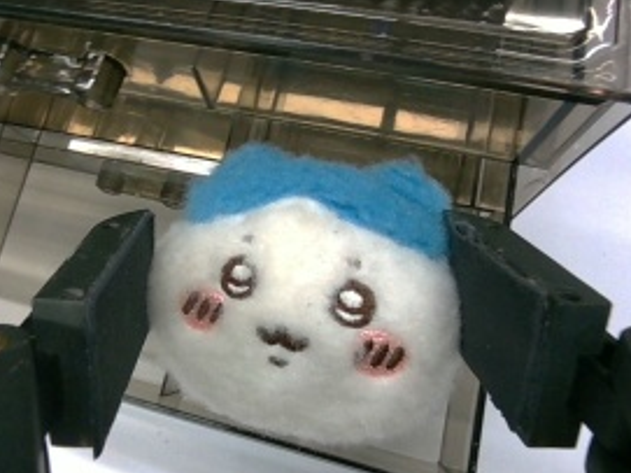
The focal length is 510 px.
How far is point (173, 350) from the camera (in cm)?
8.5
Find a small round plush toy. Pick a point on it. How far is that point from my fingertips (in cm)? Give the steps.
Where the fingertips would meet: at (293, 243), depth ≈ 11.2 cm
Small round plush toy: at (303, 299), depth ≈ 7.8 cm
Ahead = object depth − fingertip depth = 7.8 − 11.2 = -3.4 cm
Right of the fingertips ≈ -0.1 cm
Down from the fingertips ≈ 0.7 cm
Distance = √(ahead² + right² + down²) = √((-3.4)² + (-0.1)² + 0.7²) = 3.5 cm
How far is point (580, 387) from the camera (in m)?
0.07
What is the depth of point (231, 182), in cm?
8.5
